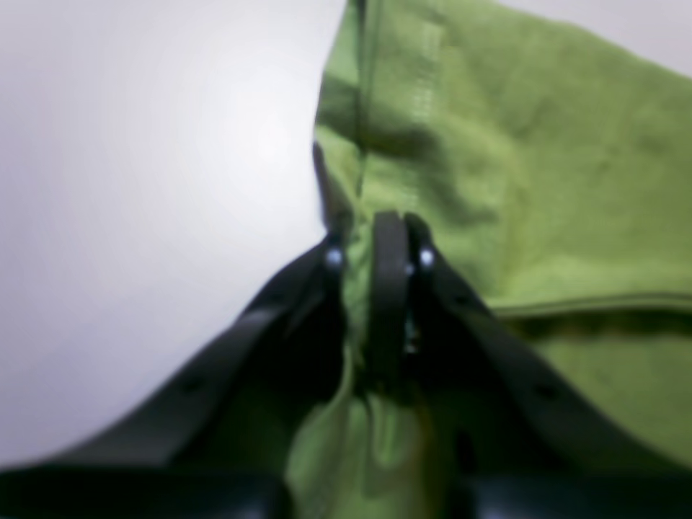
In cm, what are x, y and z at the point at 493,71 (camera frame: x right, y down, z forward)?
(4.9, -6.2, 12.8)

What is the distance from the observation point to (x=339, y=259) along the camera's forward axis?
3.94 inches

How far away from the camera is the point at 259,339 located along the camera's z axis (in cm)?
7.4

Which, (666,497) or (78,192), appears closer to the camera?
(666,497)

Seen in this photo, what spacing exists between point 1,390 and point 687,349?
20.7cm

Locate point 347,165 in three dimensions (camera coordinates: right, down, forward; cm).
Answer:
(0.1, -2.9, 12.1)

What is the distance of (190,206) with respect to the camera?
4.82 inches

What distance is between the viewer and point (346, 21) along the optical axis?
0.445 ft

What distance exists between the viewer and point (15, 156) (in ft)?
0.390

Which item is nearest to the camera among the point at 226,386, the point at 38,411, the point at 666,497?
the point at 666,497

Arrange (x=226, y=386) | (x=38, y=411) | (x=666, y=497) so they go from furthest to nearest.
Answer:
(x=38, y=411)
(x=226, y=386)
(x=666, y=497)

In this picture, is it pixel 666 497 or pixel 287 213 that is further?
pixel 287 213

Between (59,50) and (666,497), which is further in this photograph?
(59,50)

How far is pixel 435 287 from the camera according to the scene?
9.1cm

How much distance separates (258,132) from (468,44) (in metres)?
0.074

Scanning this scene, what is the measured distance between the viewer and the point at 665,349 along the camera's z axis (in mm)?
124

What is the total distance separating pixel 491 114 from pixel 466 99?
1.0 centimetres

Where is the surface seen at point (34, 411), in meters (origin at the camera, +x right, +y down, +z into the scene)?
(-0.083, 0.041, 0.108)

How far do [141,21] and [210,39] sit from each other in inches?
0.86

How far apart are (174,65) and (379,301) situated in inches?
4.01

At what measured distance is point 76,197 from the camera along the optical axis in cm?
11.9

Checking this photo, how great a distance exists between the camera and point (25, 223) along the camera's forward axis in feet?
0.381

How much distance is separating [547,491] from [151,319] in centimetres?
10.8
